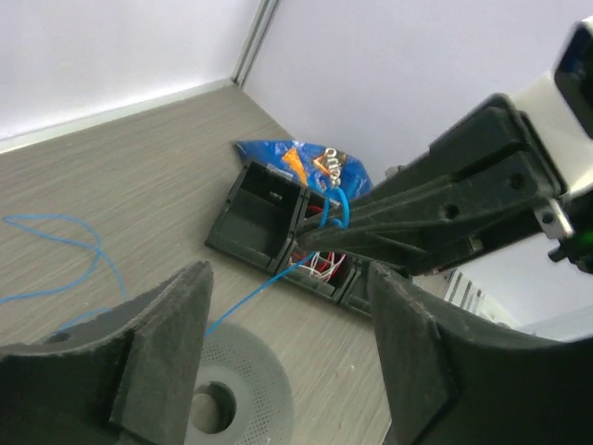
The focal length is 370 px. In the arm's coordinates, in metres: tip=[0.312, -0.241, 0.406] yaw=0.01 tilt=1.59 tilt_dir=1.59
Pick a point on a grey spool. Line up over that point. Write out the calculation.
Grey spool: at (244, 397)
Spot straight below the gripper: (150, 440)
Offset right in the image ≈ 0.087 m
Offset up in the image ≈ 0.042 m
Image right, in the arm's axes = (cos(yaw), sin(yaw)) = (cos(0.01), sin(0.01)) = (1.000, 0.010)
Image up, in the arm's axes = (-sin(yaw), cos(yaw)) = (-0.010, 1.000)
Move = offset right * image right + offset up * image up = 0.087 * (1.000, 0.010) + 0.042 * (-0.010, 1.000) = (0.087, 0.043) m
Goal = tip + move = (0.312, -0.241) + (0.087, 0.043) = (0.399, -0.198) m
Length of the move = sqrt(0.087^2 + 0.043^2) = 0.097 m
Lined up before moving (within 0.02 m)? 0.097 >= 0.02, so no
